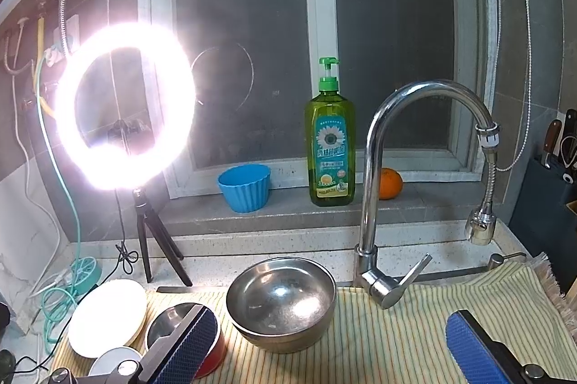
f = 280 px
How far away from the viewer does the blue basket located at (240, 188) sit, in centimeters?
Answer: 50.1
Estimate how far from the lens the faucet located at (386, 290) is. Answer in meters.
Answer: 0.381
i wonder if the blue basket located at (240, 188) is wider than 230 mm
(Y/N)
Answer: N
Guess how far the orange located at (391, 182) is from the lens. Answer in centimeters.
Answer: 54.0
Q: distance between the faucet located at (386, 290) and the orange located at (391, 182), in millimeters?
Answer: 244
